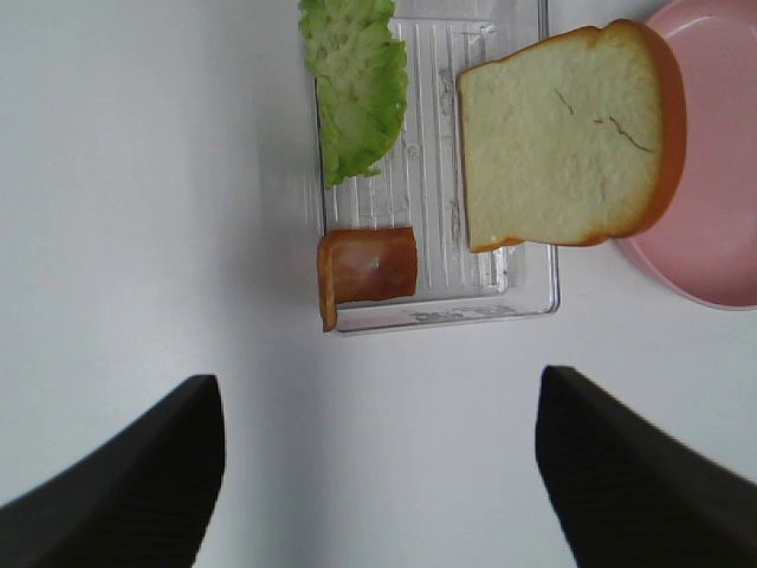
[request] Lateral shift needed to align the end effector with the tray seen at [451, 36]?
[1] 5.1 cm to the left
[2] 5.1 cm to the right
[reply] [2] 5.1 cm to the right
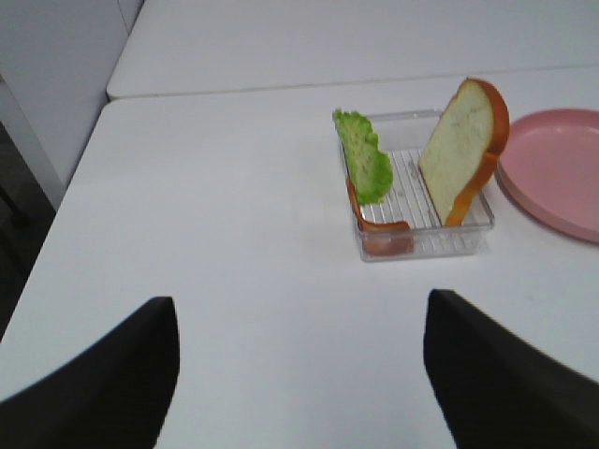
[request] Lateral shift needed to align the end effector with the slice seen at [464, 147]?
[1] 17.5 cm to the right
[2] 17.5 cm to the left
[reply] [1] 17.5 cm to the right
